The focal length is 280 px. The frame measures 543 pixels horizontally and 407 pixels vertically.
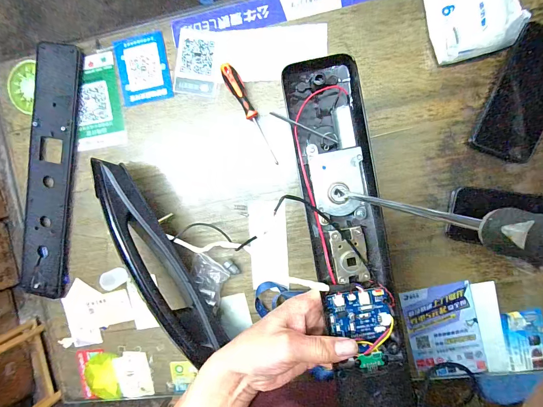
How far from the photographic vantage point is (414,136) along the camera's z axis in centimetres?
39.9

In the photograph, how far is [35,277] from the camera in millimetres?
483

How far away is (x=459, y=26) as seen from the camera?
1.155ft

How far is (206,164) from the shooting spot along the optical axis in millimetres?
437

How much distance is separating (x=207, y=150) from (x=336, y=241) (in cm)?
25.9

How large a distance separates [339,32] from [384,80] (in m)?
0.096

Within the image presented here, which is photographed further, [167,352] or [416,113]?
[167,352]

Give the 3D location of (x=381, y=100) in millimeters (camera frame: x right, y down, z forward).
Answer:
(155, -145, 395)

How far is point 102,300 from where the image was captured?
0.482 metres

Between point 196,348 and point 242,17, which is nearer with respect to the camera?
point 196,348

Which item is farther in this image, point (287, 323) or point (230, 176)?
point (230, 176)

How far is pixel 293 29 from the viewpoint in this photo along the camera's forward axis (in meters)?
0.411

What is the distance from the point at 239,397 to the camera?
27.6cm

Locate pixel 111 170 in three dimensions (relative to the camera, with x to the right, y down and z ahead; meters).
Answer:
(-0.221, -0.045, 0.386)

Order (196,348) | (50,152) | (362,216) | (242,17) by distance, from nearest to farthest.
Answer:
(362,216)
(196,348)
(242,17)
(50,152)

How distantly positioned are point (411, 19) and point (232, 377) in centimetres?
49.9

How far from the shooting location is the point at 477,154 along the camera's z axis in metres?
0.378

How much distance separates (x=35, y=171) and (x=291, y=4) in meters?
0.498

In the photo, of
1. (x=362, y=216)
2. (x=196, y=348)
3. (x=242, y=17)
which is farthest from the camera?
(x=242, y=17)

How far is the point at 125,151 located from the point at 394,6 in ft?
1.491

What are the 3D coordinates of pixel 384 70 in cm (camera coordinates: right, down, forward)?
(16.0, -18.8, 39.5)

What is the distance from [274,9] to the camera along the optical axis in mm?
415

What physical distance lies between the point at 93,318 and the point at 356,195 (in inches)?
19.29
